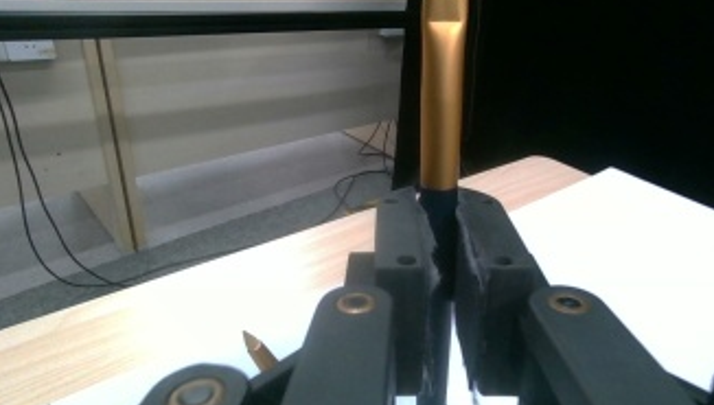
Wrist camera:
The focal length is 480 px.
More than 4 centimetres between the camera and the flat paintbrush at pixel x=445, y=90? True or false?
Answer:
true
Give me the depth of the surface at x=259, y=230. Spell it out.
Answer:
one hundred sixty-eight centimetres
camera to the surface at x=312, y=263 distance pls
Spell it out.
Answer:
forty centimetres
Depth to the surface at x=294, y=62, please. Spell it out.
Answer:
one hundred fifty-five centimetres
How far away from the viewer does the surface at x=373, y=160 sit? Spell it out.
Answer:
two hundred nineteen centimetres
Find the distance between the surface at x=121, y=193 and the camera. Spell it out.
Answer:
one hundred thirty-six centimetres
i need the depth for the surface at x=86, y=84
Spell it out.
Answer:
one hundred seventeen centimetres
Depth to the surface at x=662, y=36, please. Spell it out.
Answer:
one hundred ten centimetres
